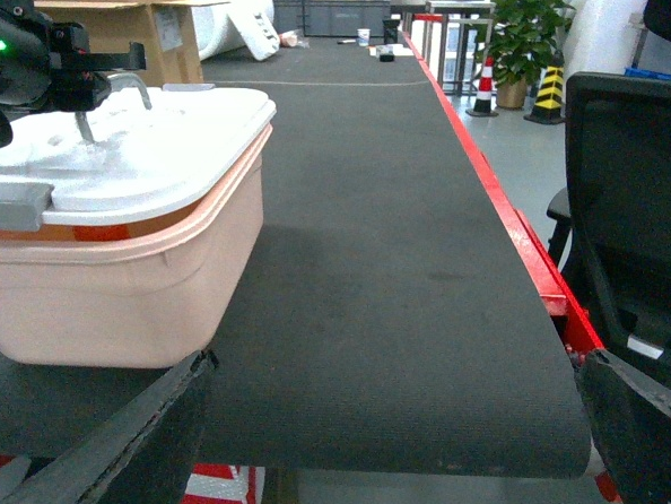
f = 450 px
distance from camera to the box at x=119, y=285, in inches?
12.5 inches.
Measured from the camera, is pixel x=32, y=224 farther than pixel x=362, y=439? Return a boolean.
False
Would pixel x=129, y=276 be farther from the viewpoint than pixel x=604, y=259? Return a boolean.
False
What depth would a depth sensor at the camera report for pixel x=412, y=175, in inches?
31.4 inches.
